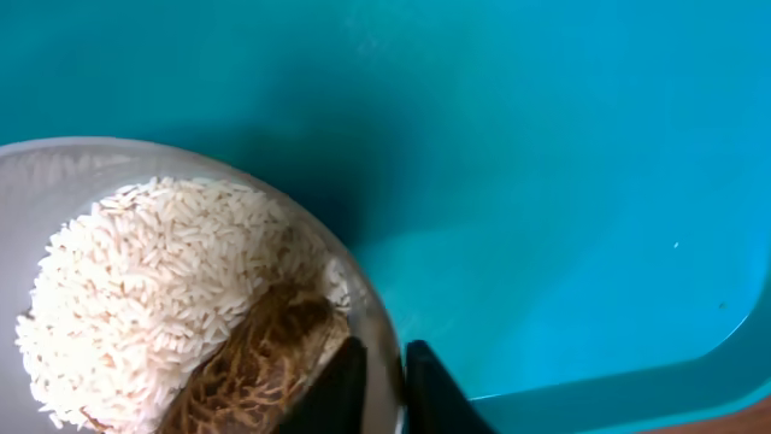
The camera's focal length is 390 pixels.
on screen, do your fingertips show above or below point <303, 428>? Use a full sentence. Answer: In the photo, the fingertips are above point <303, 428>.
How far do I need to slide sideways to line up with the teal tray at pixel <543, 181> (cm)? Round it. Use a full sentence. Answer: The lateral shift required before the jaws line up with the teal tray at pixel <543, 181> is 5 cm right.
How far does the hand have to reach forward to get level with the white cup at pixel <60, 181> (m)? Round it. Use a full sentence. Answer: The approach depth from the fingertips to the white cup at pixel <60, 181> is about 0.02 m.
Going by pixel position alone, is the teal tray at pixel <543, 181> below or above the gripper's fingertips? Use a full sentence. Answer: The teal tray at pixel <543, 181> appears above the gripper's fingertips in the camera image.
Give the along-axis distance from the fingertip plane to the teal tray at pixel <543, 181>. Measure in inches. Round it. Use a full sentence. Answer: Ignoring sideways offset, the teal tray at pixel <543, 181> is ahead of the fingertips along the tool axis by 2 in.
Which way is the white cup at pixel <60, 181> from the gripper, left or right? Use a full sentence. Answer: With the gripper as reference, the white cup at pixel <60, 181> sits to the left.
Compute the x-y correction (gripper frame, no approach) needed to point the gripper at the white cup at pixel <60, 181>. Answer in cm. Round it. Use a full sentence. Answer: To line the gripper up with the white cup at pixel <60, 181> in its own frame, it should move 8 cm left and 4 cm up.
